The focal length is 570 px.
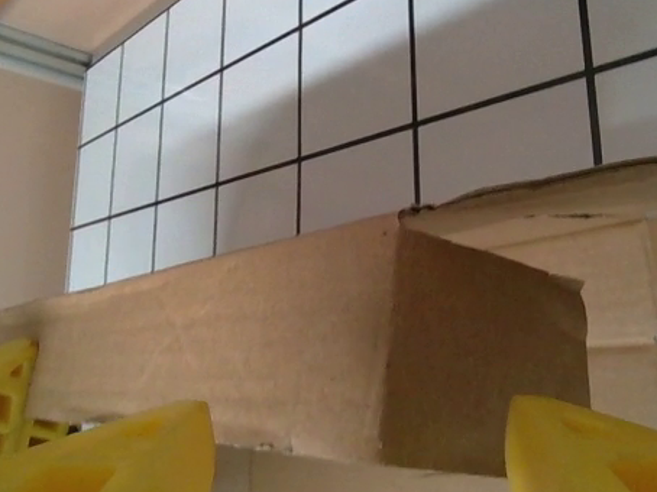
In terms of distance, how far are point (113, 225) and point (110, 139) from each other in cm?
9.9

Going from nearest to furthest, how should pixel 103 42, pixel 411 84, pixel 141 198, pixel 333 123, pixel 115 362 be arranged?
pixel 115 362
pixel 411 84
pixel 333 123
pixel 141 198
pixel 103 42

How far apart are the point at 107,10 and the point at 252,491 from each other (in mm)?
533

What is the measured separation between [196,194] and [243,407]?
1.259 feet

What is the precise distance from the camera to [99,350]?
188mm

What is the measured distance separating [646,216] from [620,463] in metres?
0.19

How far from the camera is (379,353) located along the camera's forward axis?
100 mm

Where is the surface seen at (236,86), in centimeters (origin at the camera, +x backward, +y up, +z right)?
(-46.0, 13.0, -7.4)

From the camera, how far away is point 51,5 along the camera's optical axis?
0.63 meters

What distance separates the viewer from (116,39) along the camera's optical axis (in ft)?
2.14

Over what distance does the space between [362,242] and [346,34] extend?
29.7 centimetres

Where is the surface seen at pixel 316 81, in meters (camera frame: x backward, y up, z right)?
(-0.389, 0.113, -0.008)

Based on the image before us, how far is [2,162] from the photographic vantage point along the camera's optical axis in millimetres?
690

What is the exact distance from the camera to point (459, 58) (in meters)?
0.30

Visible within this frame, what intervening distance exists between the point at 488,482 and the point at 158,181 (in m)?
0.39

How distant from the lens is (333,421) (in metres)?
0.10

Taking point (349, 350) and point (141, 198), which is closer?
point (349, 350)

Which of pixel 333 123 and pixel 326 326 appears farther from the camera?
pixel 333 123

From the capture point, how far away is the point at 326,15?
0.39 meters

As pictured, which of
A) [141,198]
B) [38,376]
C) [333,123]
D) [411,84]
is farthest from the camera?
[141,198]

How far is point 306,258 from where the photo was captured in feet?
0.40

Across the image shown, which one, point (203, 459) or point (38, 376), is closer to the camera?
point (203, 459)

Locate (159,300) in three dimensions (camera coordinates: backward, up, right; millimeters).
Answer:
(-166, -15, -48)
